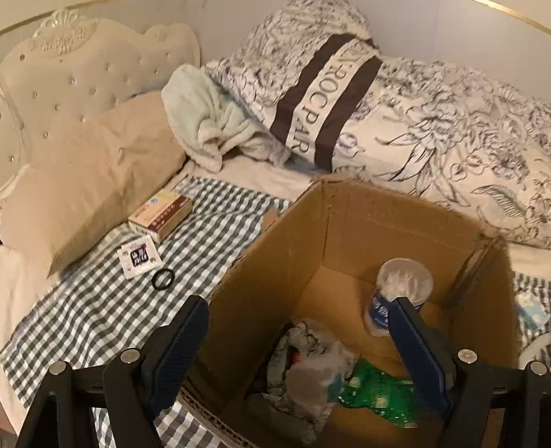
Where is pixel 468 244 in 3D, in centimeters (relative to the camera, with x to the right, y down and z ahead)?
(21.5, 2.3, 25.6)

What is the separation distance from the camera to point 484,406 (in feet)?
0.143

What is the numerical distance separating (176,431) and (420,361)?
0.901 feet

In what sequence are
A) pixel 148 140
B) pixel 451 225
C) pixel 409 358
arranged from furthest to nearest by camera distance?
pixel 148 140 → pixel 451 225 → pixel 409 358

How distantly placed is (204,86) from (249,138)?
187 mm

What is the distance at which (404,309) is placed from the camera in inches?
3.66

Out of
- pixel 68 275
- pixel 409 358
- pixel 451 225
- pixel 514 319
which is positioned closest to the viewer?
pixel 409 358

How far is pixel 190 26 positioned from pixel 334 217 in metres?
1.652

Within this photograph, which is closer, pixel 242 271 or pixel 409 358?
pixel 409 358

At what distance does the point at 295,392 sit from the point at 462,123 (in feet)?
1.733

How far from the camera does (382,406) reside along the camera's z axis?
22.0 centimetres

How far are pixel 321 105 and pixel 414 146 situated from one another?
0.182m

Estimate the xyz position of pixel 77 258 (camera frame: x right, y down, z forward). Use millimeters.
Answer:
(-330, 55, 374)

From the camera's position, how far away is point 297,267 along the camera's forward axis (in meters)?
0.324

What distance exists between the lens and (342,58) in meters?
0.465

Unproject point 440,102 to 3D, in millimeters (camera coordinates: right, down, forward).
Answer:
(325, -247, 447)

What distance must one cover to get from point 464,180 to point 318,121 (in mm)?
285

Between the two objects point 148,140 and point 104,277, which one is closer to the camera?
point 104,277

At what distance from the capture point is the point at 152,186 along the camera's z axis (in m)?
0.526

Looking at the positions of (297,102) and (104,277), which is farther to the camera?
(297,102)

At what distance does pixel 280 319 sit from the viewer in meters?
0.313

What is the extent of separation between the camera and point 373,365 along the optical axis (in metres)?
0.276

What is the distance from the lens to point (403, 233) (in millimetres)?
300
